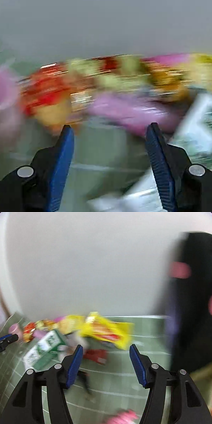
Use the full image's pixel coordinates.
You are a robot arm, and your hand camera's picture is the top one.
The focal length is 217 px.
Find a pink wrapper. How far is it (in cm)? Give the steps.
Position in the image: (131, 113)
Opposite edges: (128, 131), (141, 96)
Apparent size = sqrt((141 - 128)**2 + (131 - 96)**2) = 37 px
Real size ~ 4.1 cm
Distance = focal length * real size / apparent size = 217 * 4.1 / 37 = 24.0 cm
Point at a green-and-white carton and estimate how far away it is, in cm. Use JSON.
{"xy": [209, 132], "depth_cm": 20.2}
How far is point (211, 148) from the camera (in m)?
0.20
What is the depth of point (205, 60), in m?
0.27
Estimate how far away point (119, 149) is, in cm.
22.4
